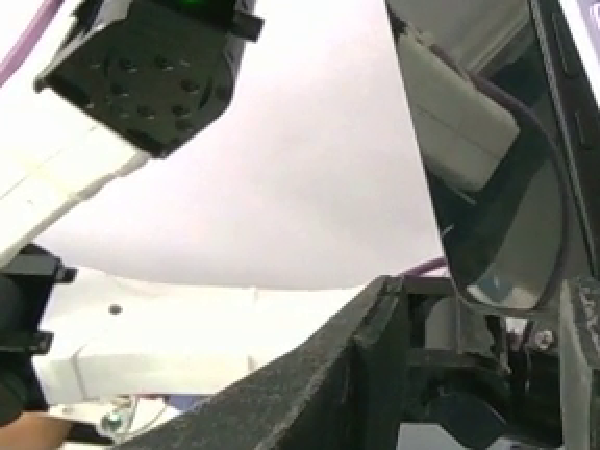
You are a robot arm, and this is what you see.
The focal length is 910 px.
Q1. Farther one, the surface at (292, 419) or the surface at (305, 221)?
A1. The surface at (305, 221)

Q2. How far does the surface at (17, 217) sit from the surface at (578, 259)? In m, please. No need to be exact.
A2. 0.35 m

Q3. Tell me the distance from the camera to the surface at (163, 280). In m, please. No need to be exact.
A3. 0.86 m

